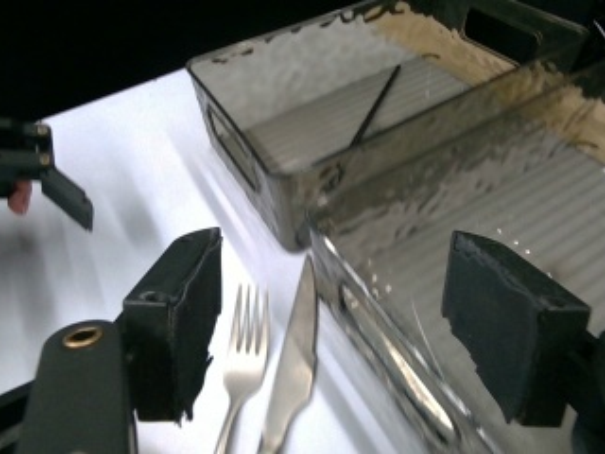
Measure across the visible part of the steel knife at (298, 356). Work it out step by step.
Actual size ≈ 1.9 cm
Endpoints: (282, 353), (314, 360)
Apparent size = sqrt((314 - 282)^2 + (360 - 353)^2) = 33 px
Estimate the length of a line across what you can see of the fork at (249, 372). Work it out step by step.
Actual size ≈ 2.4 cm
Endpoints: (225, 369), (264, 375)
Apparent size = sqrt((264 - 225)^2 + (375 - 369)^2) = 39 px
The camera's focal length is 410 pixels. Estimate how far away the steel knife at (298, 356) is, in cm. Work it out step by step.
Depth = focal length * actual size / apparent size = 410 * 1.9 / 33 = 23.6 cm
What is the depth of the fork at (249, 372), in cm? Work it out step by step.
Depth = focal length * actual size / apparent size = 410 * 2.4 / 39 = 25.2 cm
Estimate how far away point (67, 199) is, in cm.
25.3
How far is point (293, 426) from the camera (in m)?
0.22
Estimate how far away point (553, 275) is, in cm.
25.5
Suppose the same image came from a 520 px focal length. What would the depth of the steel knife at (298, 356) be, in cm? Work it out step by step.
Depth = focal length * actual size / apparent size = 520 * 1.9 / 33 = 29.9 cm
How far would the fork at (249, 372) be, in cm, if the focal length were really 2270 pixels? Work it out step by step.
Depth = focal length * actual size / apparent size = 2270 * 2.4 / 39 = 139.7 cm
